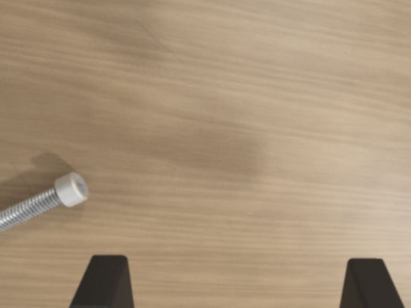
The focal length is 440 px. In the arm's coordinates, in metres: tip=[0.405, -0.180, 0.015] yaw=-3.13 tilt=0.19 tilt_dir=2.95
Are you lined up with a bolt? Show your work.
Bolt: at (28, 208)
Going straight down, the gripper lands at: (210, 182)
Offset right in the picture ≈ -0.074 m
Offset up in the picture ≈ 0.000 m
Picture right, in the arm's axes = (cos(yaw), sin(yaw)) = (cos(-3.13), sin(-3.13)) = (-1.000, -0.012)
Picture up, in the arm's axes = (-sin(yaw), cos(yaw)) = (0.012, -1.000)
Move = offset right * picture right + offset up * picture up = -0.074 * (-1.000, -0.012) + 0.000 * (0.012, -1.000) = (0.074, 0.001) m
Goal = tip + move = (0.405, -0.180) + (0.074, 0.001) = (0.479, -0.179) m
Length of the move = sqrt(0.074^2 + 0.001^2) = 0.074 m
Lined up (within 0.02 m)? 0.074 >= 0.02, so no
